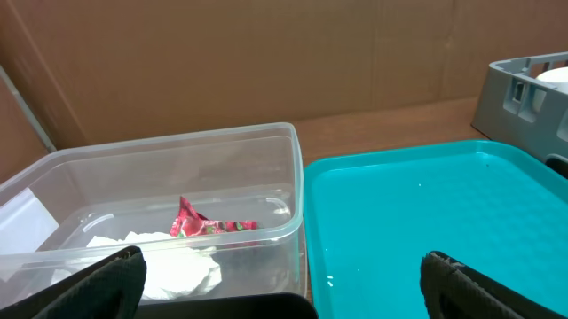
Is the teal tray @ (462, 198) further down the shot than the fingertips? no
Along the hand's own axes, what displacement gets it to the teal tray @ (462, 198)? 8.3 inches right / 4.7 inches down / 8.5 inches forward
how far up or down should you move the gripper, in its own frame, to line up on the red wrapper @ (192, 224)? 5.4 inches down
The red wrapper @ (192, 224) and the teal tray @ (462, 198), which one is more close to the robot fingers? the red wrapper
